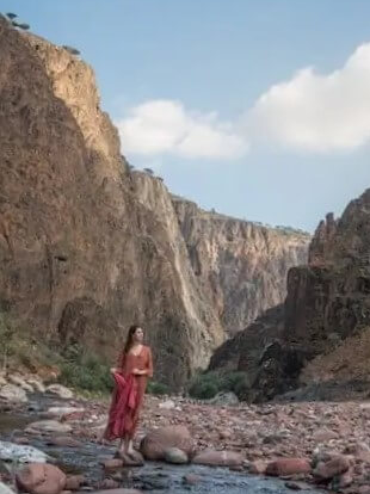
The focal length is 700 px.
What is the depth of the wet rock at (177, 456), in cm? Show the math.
Endpoints: (163, 456), (188, 456)
True size: about 32.2 cm
Size in the image = 188 - 163 = 25 px
Depth = focal length * true size / size in the image = 700 * 32.2 / 25 = 901.6 cm
